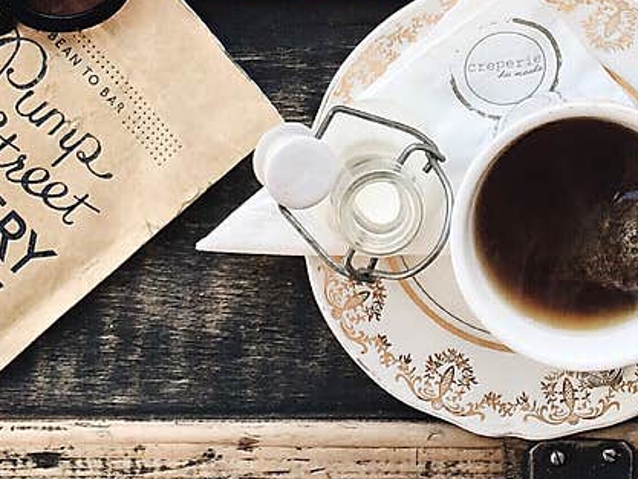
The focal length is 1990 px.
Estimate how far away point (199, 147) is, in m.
0.767
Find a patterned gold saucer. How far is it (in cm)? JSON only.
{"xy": [435, 309], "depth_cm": 74.5}
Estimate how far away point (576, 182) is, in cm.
69.5
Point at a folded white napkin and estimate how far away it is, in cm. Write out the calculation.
Position in the image: (449, 98)
Endpoints: (204, 251), (565, 19)
Size in pixels = √((565 - 204)² + (251 - 19)²) = 429 px
Real size ≈ 15.8 cm
Depth = focal length · real size / size in pixels = 1990 · 15.8 / 429 = 73.3 cm
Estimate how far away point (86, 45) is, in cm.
76.9
